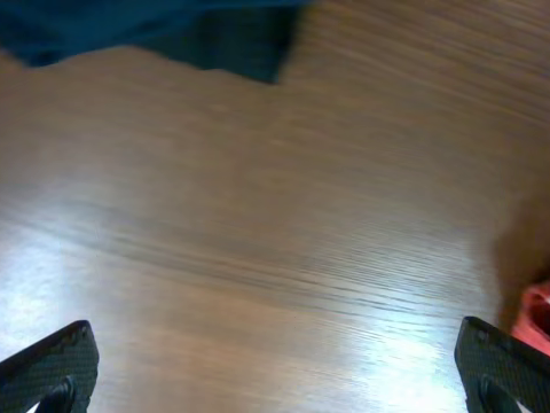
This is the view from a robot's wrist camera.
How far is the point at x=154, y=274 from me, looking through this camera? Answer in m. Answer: Its depth is about 0.271 m.
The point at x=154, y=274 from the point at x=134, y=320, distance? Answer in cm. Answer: It comes to 4.7 cm.
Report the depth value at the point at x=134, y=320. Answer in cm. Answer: The camera is 28.8 cm from the point at x=134, y=320.
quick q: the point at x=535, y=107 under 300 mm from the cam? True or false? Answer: true
